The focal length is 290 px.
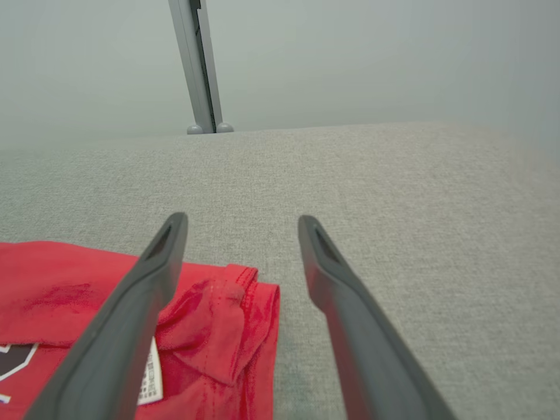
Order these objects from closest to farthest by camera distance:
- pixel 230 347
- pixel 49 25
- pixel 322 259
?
pixel 322 259, pixel 230 347, pixel 49 25

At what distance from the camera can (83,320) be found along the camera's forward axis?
153mm

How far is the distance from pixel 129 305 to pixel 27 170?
0.363 metres

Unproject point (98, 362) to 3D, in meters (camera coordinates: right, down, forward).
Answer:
(-0.036, 0.030, 0.052)

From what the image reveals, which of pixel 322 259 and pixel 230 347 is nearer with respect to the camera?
pixel 322 259

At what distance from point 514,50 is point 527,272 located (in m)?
0.566

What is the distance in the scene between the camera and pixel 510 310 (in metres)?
0.176

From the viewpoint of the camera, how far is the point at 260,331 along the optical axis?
151 mm

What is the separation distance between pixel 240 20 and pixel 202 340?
56.0 centimetres

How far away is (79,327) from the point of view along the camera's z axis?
0.495 feet

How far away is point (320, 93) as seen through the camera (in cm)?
60.6

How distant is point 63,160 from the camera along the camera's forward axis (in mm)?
320

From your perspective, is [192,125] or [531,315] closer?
[531,315]

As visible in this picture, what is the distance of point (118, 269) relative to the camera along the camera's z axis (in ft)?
0.561

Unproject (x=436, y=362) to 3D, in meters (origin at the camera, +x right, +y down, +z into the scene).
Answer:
(0.080, 0.079, 0.154)

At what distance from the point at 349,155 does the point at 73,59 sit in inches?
23.74

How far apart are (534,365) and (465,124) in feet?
1.002

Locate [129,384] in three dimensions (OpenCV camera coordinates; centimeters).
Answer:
(-3.1, 3.7, 5.6)

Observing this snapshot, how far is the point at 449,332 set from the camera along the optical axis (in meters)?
0.165

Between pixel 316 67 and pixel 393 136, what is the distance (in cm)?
30.6

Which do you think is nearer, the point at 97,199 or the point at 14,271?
the point at 14,271

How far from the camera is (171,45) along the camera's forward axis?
20.81 inches

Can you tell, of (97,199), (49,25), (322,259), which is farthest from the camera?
(49,25)
